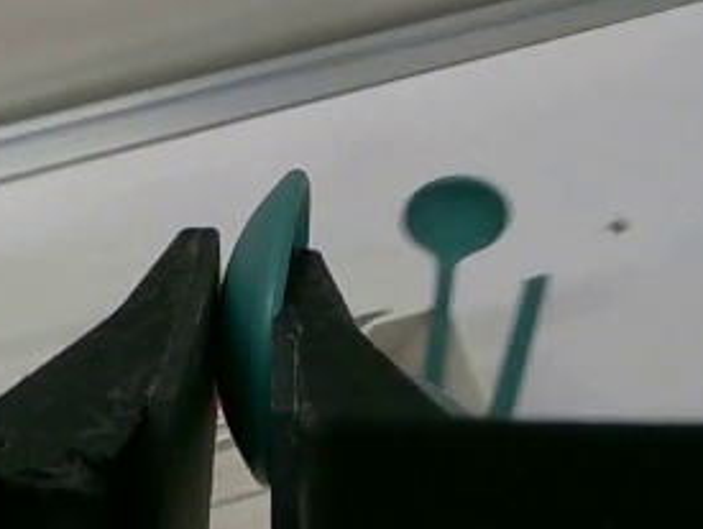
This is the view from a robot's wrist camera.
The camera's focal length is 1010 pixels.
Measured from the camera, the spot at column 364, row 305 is 62 cm away.
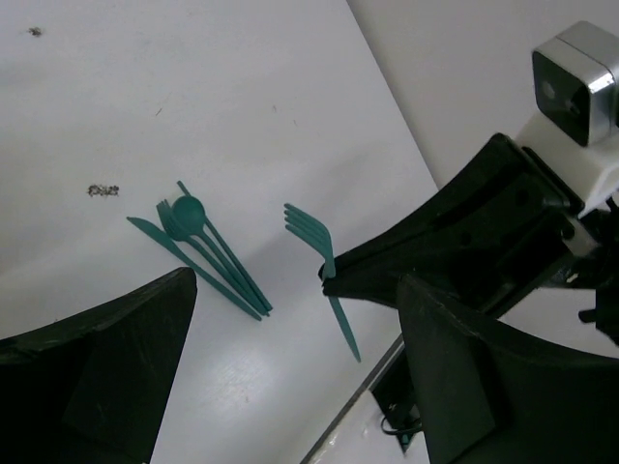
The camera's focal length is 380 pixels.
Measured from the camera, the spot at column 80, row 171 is 37 cm away.
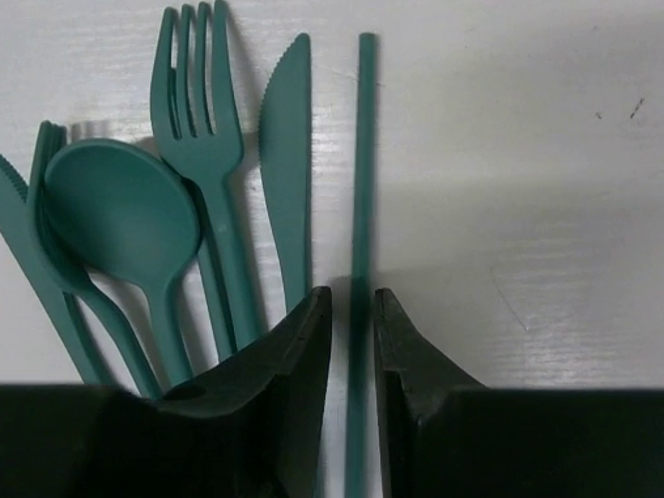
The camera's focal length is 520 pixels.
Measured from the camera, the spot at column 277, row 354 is 9 cm away.
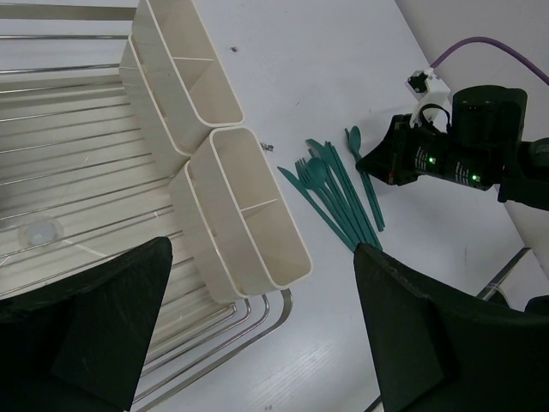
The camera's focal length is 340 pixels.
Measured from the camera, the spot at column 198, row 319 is 37 cm away.
